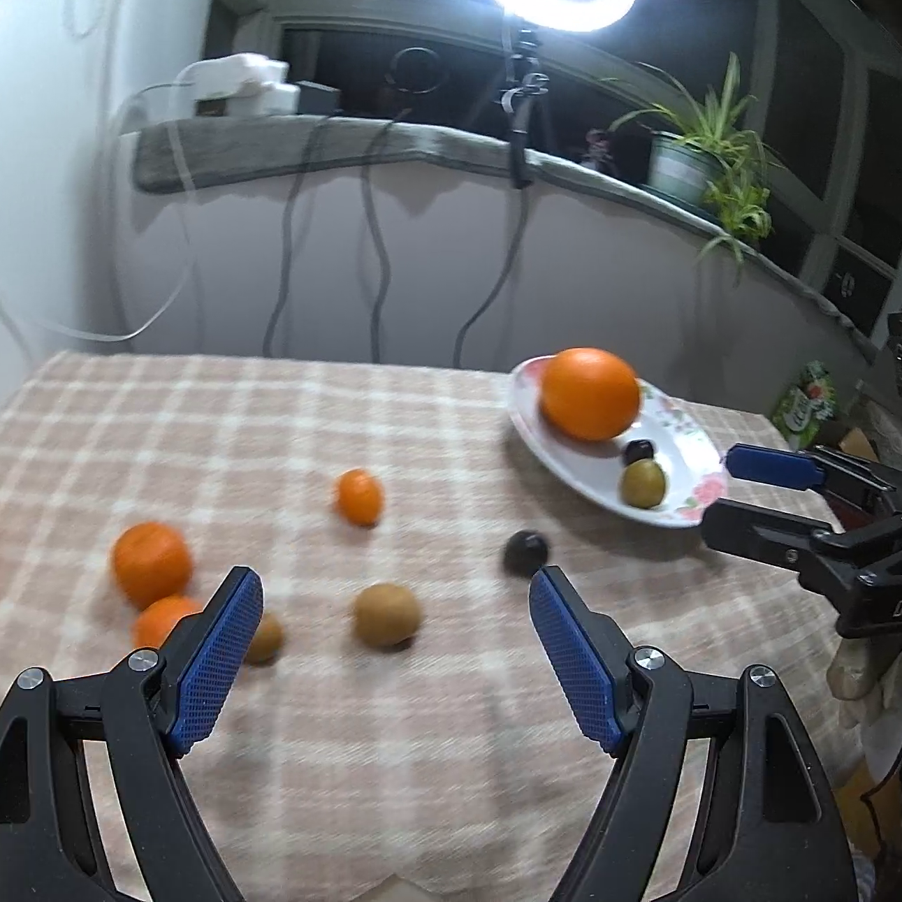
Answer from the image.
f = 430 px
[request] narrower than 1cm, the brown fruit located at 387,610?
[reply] nope
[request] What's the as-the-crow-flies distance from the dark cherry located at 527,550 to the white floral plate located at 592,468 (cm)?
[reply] ~10.9cm
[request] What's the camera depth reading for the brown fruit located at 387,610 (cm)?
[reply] ~16.3cm
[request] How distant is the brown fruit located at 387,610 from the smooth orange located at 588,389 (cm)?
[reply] ~18.9cm
